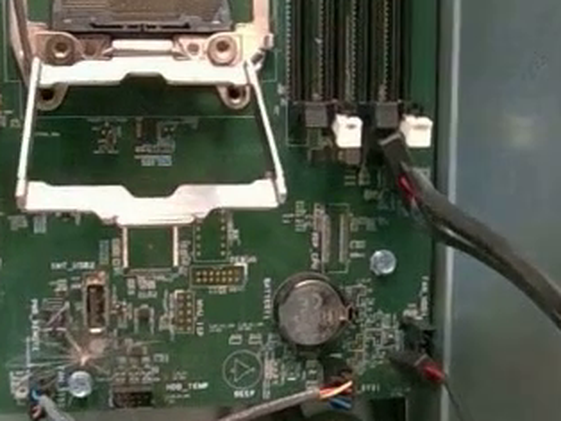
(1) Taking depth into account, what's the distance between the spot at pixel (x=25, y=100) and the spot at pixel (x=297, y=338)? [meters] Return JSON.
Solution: {"result_m": 0.107}
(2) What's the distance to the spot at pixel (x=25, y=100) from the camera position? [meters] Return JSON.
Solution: {"result_m": 0.196}
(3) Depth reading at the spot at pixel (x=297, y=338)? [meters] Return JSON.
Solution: {"result_m": 0.217}
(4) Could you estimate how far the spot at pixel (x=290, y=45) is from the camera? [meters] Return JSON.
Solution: {"result_m": 0.212}
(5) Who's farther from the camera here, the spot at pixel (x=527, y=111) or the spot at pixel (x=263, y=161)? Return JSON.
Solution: {"result": "spot at pixel (x=263, y=161)"}
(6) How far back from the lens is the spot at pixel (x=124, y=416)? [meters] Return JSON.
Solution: {"result_m": 0.225}
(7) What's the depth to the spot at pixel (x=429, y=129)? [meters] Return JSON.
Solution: {"result_m": 0.209}
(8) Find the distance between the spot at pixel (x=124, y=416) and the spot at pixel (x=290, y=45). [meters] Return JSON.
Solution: {"result_m": 0.128}
